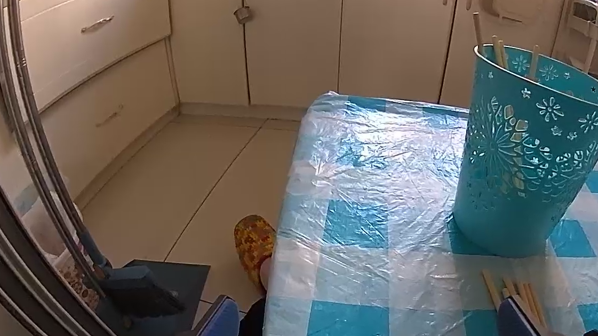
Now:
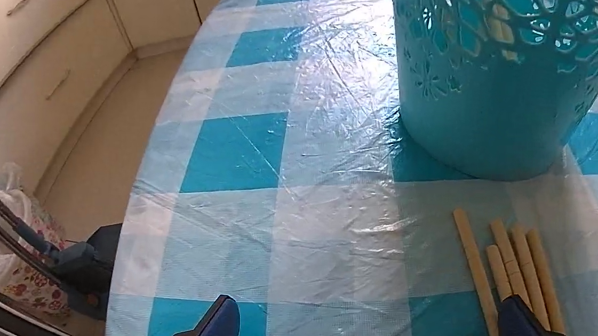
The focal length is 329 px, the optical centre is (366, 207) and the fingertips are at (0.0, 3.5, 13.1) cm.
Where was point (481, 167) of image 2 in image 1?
[499, 249]
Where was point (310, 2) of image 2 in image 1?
[387, 123]
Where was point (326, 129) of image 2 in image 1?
[412, 220]
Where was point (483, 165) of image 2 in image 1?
[500, 248]
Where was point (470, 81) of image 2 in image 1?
[501, 204]
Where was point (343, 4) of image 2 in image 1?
[412, 130]
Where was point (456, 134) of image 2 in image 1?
[488, 230]
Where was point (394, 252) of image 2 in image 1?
[454, 288]
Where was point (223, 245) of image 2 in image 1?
[358, 275]
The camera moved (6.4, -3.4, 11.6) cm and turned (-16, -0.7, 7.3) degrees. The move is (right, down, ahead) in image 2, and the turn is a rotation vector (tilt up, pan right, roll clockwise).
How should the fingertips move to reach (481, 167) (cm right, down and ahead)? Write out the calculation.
Same point in image 1: (499, 249)
Lens distortion: too large to triangulate
Depth ≈ 14.9 cm
Right of the camera ≈ 5.5 cm
Down from the camera ≈ -1.9 cm
Offset = (right, down, depth) - fingertips = (5.5, -1.9, 14.9) - (0.0, 3.5, 13.1) = (5.5, -5.4, 1.8) cm
Between the fingers? no
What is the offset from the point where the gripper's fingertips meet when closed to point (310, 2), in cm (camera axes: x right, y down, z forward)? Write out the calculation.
Same point in image 1: (387, 123)
Lens distortion: too large to triangulate
Depth ≈ 26.4 cm
Right of the camera ≈ -5.2 cm
Down from the camera ≈ -19.3 cm
Offset = (right, down, depth) - fingertips = (-5.2, -19.3, 26.4) - (0.0, 3.5, 13.1) = (-5.2, -22.8, 13.3) cm
Between the fingers? no
